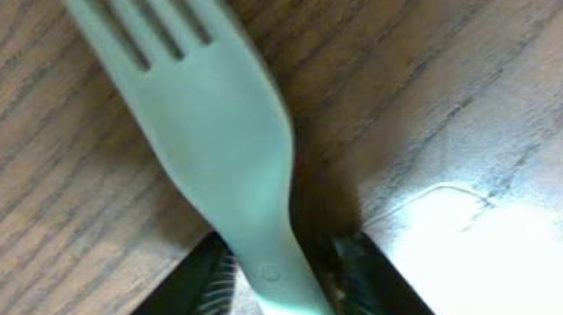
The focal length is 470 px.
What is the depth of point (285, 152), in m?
0.08
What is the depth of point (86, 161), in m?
0.09
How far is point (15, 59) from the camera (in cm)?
8.9
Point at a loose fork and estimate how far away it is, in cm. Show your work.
Location: (194, 114)
Edge pixels: (167, 172), (283, 101)
Apparent size = √((283 − 167)² + (172 − 101)²) = 136 px
True size ≈ 2.5 cm
Depth = focal length × true size / apparent size = 470 × 2.5 / 136 = 8.6 cm
